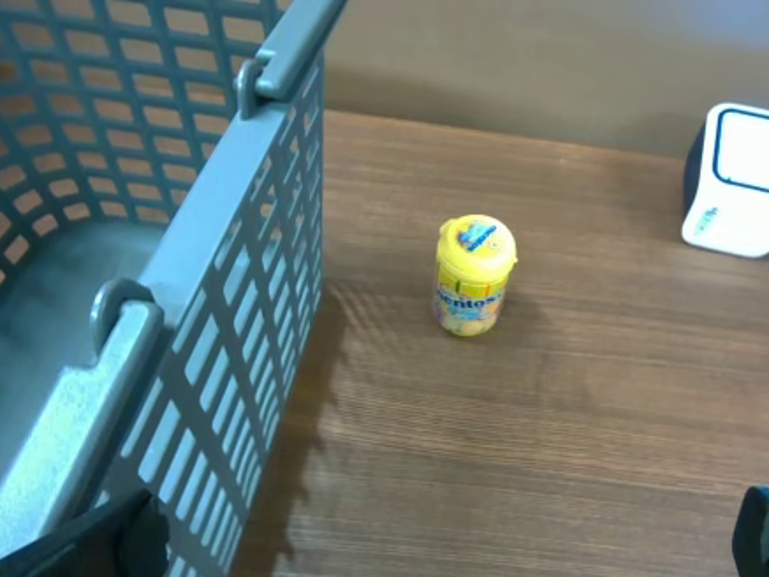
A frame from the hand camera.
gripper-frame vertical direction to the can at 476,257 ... Down.
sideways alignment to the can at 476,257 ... 1.7 centimetres to the right.
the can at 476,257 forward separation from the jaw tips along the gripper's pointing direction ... 30.8 centimetres.
